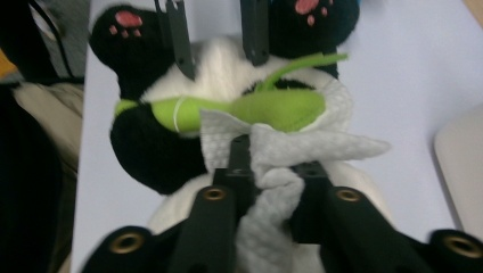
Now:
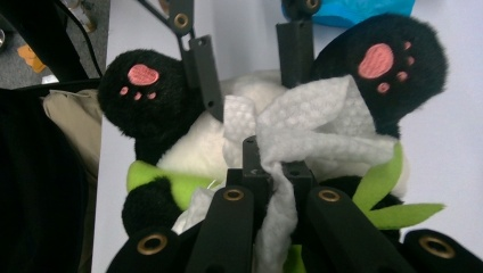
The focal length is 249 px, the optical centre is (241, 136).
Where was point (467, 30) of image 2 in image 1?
[403, 32]
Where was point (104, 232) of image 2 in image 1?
[87, 200]
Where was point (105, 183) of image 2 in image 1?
[88, 155]
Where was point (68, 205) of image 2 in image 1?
[43, 191]
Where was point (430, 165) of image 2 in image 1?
[379, 137]
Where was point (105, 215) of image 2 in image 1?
[88, 184]
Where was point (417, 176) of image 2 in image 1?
hidden
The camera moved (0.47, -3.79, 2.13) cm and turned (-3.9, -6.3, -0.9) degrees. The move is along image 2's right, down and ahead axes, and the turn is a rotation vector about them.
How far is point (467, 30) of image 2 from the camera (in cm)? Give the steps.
Same point in image 1: (403, 32)
Lens distortion: small
Without the rotation = (403, 32) rotated by (3.9, 6.3, 0.9) degrees = (454, 5)
Parallax in y = 5 - 30 = -25 px
Pixels from centre = 5 - 136 = -131 px
Depth = (focal length * move down - pixels from centre * move ahead) / parallax = (249 * (-3.79) - (-131) * 2.13) / (-25) = (-943.71 - (-279.03)) / (-25) = -664.68 / (-25) = 26.6 cm
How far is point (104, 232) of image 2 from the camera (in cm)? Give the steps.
Same point in image 1: (87, 200)
Lens distortion: small
Without the rotation = (87, 200) rotated by (3.9, 6.3, 0.9) degrees = (124, 177)
Parallax in y = 177 - 232 = -55 px
Pixels from centre = 177 - 136 = 41 px
Depth = (focal length * move down - pixels from centre * move ahead) / parallax = (249 * (-3.79) - 41 * 2.13) / (-55) = (-943.71 - 87.33) / (-55) = -1031.04 / (-55) = 18.7 cm
